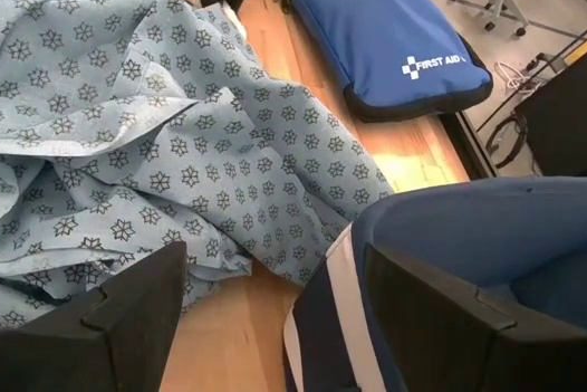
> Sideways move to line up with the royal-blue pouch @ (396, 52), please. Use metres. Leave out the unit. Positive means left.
-0.136
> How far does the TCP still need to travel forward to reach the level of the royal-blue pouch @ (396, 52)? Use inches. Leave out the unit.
11.2
